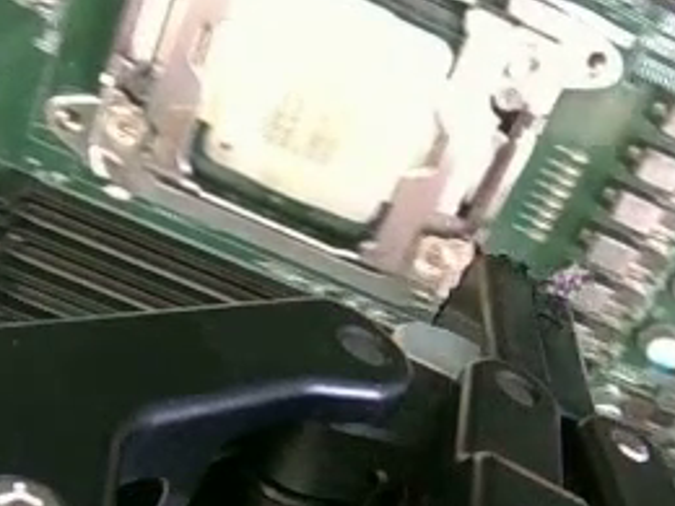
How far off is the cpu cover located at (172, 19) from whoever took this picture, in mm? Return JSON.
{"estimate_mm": 210}
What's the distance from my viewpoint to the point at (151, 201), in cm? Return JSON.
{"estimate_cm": 23.0}
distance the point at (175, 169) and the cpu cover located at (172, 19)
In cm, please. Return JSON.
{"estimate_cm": 3.0}
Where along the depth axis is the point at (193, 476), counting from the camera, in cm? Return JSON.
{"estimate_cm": 9.8}
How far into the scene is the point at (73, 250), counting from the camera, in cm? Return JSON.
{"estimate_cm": 23.6}
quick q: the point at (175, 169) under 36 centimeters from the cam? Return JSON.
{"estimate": true}
